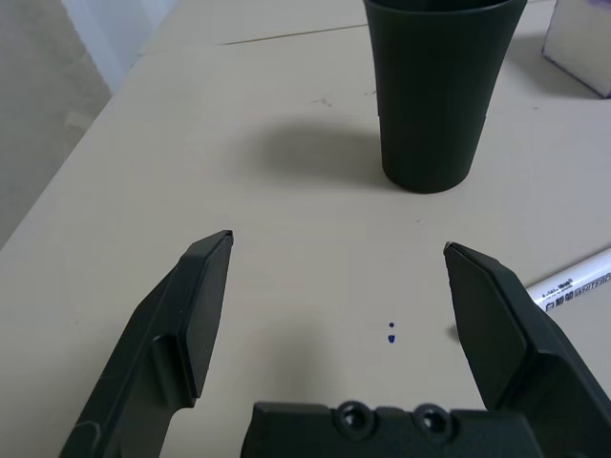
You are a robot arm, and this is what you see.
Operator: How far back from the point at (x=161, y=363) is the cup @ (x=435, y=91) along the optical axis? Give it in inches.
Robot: 5.3 inches.
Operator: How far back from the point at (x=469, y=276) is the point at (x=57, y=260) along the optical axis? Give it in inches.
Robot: 8.0 inches.
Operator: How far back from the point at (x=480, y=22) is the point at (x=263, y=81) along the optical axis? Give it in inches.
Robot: 11.6 inches.
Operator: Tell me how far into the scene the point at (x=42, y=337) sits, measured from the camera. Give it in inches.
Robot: 10.1 inches.
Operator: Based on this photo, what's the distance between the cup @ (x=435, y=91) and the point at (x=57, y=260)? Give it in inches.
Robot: 12.3 inches.
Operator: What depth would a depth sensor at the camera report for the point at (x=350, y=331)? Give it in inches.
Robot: 8.5 inches.
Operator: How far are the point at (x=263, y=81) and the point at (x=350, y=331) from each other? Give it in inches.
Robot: 14.5 inches.
